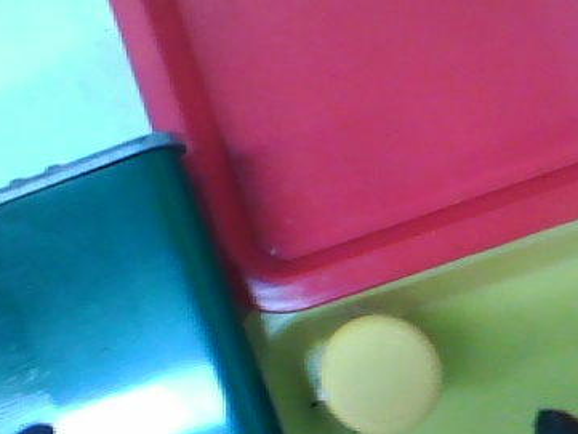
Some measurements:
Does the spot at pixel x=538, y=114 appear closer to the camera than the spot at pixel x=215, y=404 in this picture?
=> no
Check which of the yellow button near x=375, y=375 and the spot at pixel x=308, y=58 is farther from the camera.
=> the spot at pixel x=308, y=58
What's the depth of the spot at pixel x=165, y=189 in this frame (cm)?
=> ~26.5 cm
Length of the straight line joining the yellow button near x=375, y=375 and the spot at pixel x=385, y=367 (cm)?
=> ~0.4 cm
